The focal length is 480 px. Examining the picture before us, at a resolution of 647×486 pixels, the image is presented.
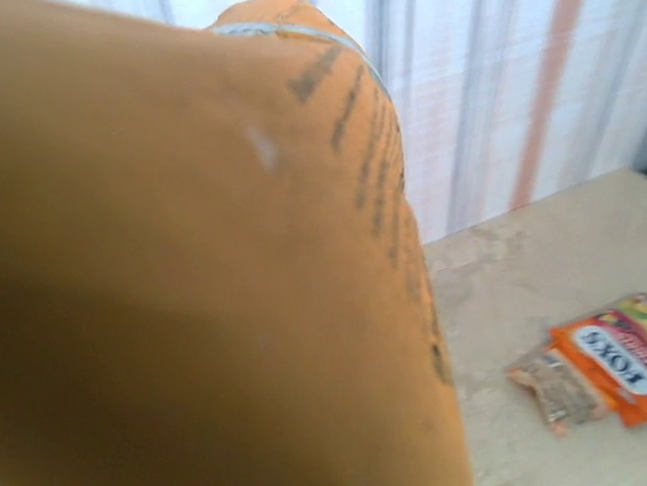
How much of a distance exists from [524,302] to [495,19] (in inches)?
14.69

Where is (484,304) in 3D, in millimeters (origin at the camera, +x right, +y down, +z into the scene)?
(223, 85, 676)

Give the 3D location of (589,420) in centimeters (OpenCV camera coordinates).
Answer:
(29.9, 19.9, 55.1)

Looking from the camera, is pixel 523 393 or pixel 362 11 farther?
pixel 523 393

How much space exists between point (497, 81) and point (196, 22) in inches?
15.50

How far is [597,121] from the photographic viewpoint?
0.754m

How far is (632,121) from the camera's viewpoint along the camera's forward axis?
79.5 cm

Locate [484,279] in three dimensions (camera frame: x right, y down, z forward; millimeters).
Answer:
(234, 53, 707)

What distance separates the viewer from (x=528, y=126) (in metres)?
0.694

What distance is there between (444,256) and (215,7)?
1.611 ft

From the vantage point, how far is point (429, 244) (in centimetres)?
76.7

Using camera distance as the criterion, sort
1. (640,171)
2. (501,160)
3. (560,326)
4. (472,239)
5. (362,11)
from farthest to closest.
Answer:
(640,171), (472,239), (501,160), (560,326), (362,11)

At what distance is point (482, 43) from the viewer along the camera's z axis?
1.867ft

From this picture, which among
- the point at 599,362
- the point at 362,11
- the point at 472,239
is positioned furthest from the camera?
the point at 472,239

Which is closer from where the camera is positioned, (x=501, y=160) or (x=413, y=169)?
(x=413, y=169)

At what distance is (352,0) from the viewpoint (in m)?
0.469

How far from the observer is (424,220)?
0.733m

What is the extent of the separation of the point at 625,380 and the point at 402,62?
0.442 metres

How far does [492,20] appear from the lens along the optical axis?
55.3cm

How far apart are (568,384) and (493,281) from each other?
0.182 metres

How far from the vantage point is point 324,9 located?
1.518ft

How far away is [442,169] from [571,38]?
0.770 feet

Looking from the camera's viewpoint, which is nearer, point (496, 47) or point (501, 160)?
point (496, 47)
